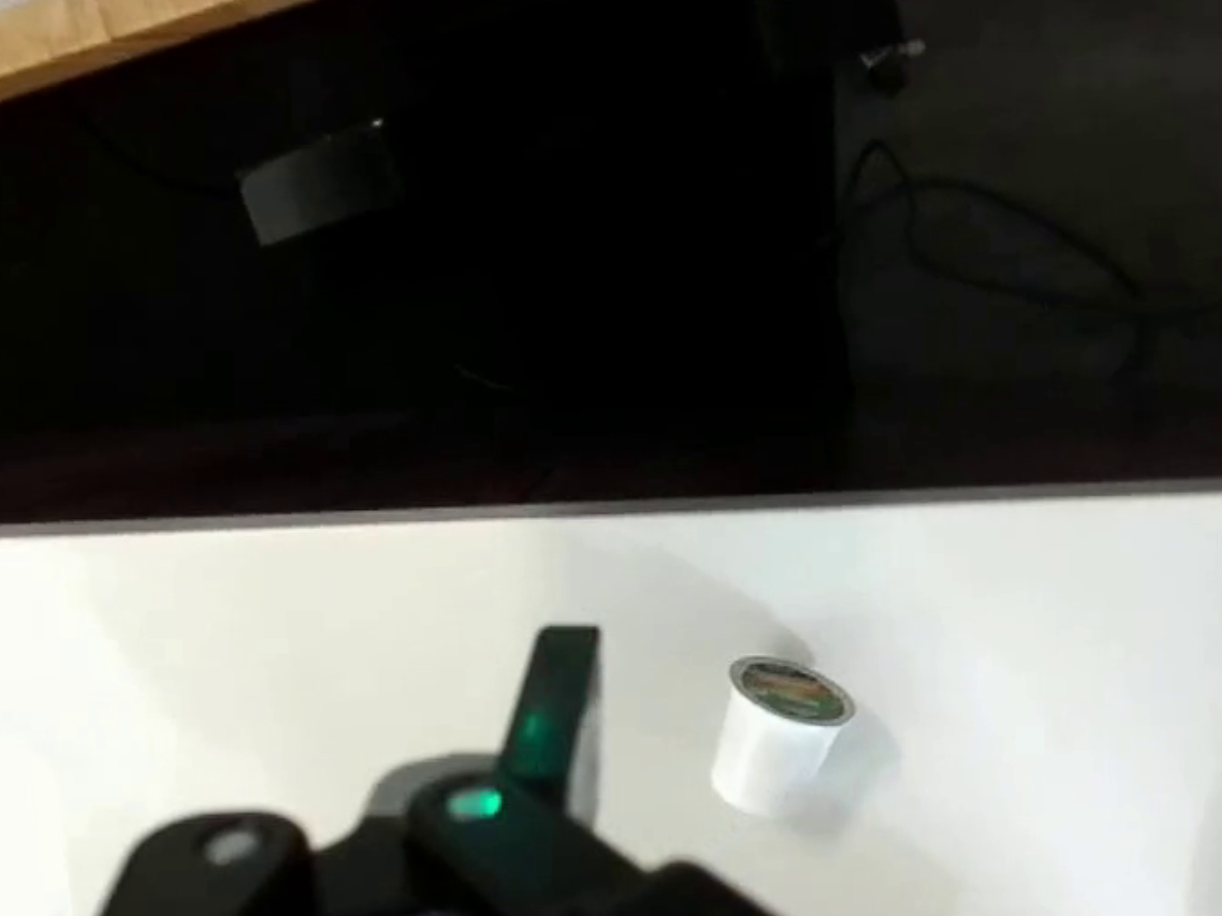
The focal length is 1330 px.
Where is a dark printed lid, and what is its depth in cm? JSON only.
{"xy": [792, 690], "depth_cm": 49.6}
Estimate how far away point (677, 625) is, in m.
0.515
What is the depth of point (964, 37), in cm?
127.0
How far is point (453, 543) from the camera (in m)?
0.510
